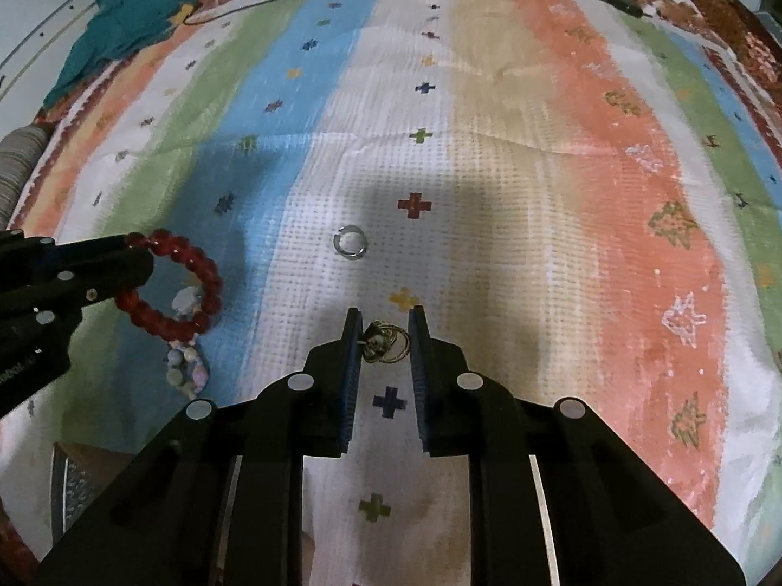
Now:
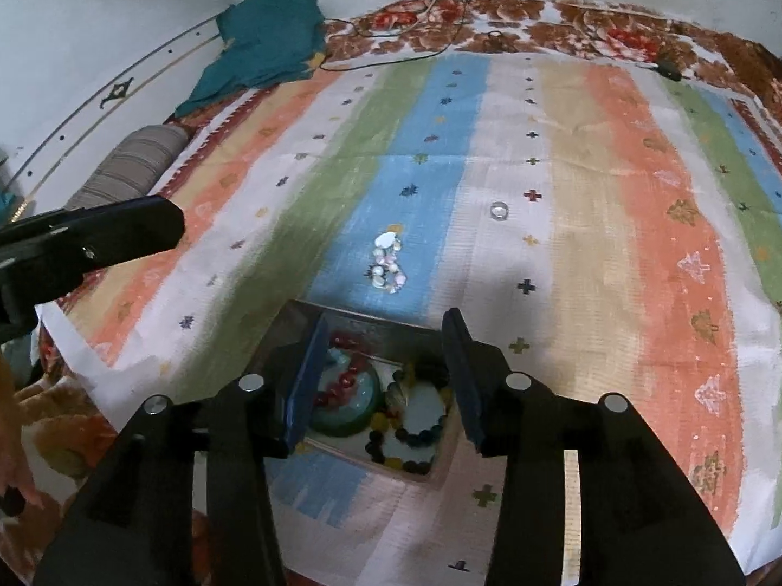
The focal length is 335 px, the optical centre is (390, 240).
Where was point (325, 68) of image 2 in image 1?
[188, 22]
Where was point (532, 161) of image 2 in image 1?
[420, 136]
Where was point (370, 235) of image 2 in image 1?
[168, 290]
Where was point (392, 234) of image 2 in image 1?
[192, 290]
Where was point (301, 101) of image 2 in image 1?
[148, 70]
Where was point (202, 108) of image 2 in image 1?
[66, 95]
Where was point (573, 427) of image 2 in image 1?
on the gripper
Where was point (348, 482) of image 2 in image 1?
out of view
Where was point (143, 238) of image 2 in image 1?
moved
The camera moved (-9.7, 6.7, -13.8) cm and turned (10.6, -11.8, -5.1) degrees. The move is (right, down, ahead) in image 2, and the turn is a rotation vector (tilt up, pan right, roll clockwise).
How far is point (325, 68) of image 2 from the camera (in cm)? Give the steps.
Match in image 1: (188, 22)
Lens distortion: too large to triangulate
Depth ≈ 76.9 cm
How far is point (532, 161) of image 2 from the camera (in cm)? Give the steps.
Match in image 1: (420, 136)
Lens distortion: too large to triangulate
Depth ≈ 37.0 cm
